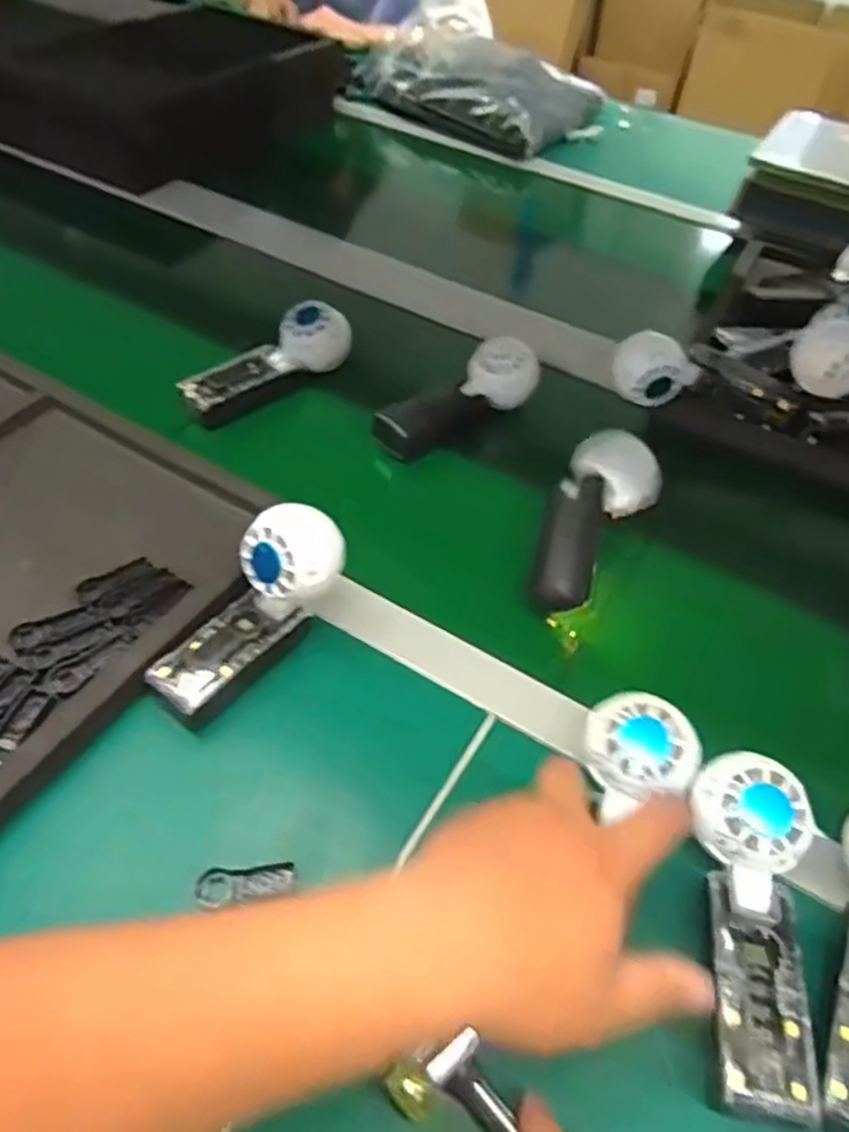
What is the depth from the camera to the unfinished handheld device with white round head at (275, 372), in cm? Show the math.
Edges: (196, 416), (345, 317)
Real size across the view ≈ 16.6 cm
Size in pixels = √((345 - 196)² + (416 - 317)²) = 179 px
Focal length ≈ 740 px
Depth = focal length × real size / size in pixels = 740 × 16.6 / 179 = 68.6 cm
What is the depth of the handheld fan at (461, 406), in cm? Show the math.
Edges: (386, 450), (534, 351)
Real size across the view ≈ 16.2 cm
Size in pixels = √((534 - 386)² + (450 - 351)²) = 178 px
Depth = focal length × real size / size in pixels = 740 × 16.2 / 178 = 67.3 cm
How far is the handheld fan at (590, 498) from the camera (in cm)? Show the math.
Edges: (635, 435), (545, 614)
Real size across the view ≈ 15.3 cm
Size in pixels = √((635 - 545)² + (614 - 435)²) = 200 px
Depth = focal length × real size / size in pixels = 740 × 15.3 / 200 = 56.6 cm
